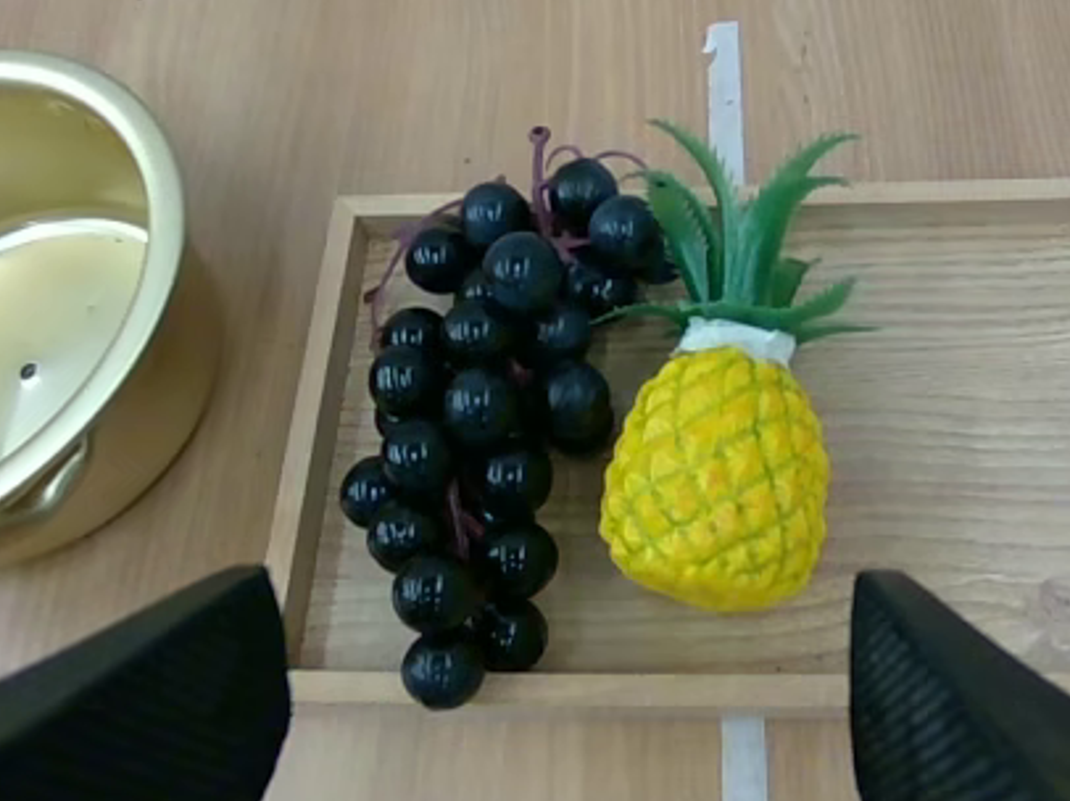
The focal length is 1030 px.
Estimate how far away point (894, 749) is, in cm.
9.9
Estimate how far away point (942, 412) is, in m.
0.308
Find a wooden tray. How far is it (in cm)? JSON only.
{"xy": [1010, 425], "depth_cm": 30.5}
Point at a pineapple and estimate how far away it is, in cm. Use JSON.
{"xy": [712, 523], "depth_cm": 23.9}
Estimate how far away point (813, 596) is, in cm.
28.7
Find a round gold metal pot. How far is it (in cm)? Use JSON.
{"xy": [22, 301], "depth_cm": 35.1}
